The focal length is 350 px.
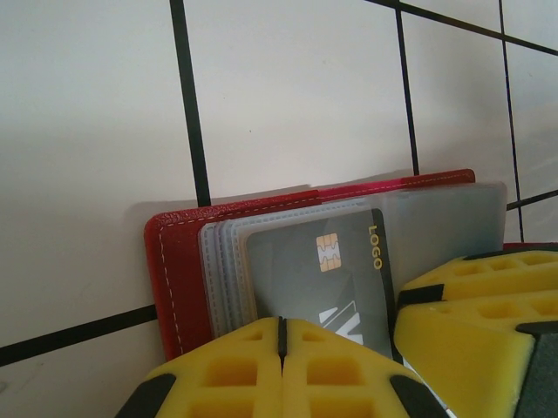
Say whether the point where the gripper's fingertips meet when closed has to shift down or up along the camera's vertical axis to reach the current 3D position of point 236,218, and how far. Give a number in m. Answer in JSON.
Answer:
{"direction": "up", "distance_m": 0.032}

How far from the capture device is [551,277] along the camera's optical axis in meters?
0.11

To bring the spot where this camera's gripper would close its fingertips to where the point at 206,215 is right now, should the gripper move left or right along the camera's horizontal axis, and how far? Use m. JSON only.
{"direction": "left", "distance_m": 0.021}

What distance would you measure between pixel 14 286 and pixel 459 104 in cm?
19.5

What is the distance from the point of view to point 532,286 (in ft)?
0.35

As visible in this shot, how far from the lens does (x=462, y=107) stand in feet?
0.58

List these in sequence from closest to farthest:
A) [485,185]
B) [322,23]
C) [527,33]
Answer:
[322,23]
[485,185]
[527,33]

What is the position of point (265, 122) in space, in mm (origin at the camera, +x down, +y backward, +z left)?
(-29, -111, 4)

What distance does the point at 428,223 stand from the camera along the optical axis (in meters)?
0.13

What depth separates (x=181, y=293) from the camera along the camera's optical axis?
0.292ft

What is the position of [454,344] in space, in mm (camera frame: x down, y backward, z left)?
(39, -99, -51)

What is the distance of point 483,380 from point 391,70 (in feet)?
0.39

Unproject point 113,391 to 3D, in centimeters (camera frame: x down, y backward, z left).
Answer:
(4.5, -8.4, 4.0)

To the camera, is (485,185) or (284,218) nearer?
(284,218)

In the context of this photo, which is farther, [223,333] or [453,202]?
[453,202]

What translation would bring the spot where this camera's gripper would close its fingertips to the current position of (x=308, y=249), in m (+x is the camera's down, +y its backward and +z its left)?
(-0.023, -0.007, -0.008)

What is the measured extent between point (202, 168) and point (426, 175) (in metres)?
0.10

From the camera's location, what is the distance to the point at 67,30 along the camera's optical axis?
0.265 ft

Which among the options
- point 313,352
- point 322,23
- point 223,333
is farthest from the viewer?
point 322,23

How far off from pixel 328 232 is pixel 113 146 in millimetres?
64

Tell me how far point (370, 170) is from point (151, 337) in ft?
0.32

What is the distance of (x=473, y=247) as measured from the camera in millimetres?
148

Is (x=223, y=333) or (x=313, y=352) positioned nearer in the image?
(x=313, y=352)

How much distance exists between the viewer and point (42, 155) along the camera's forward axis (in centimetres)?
7.8

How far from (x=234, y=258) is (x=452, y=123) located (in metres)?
0.14

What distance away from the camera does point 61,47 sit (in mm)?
80

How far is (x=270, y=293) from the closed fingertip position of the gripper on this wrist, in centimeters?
1.2
